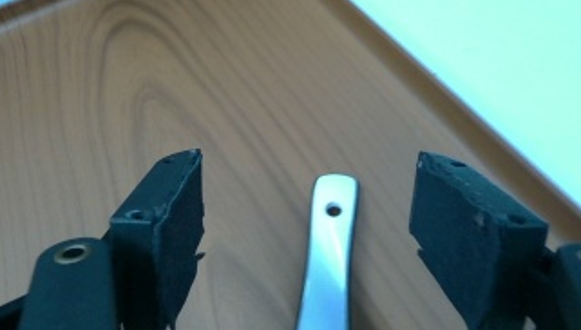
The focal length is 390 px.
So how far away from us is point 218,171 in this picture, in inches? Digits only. 7
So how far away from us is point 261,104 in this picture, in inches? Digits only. 8
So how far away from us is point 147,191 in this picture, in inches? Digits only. 3
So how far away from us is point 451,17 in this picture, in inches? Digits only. 8
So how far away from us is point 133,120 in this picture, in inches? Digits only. 8
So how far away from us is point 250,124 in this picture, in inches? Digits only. 7
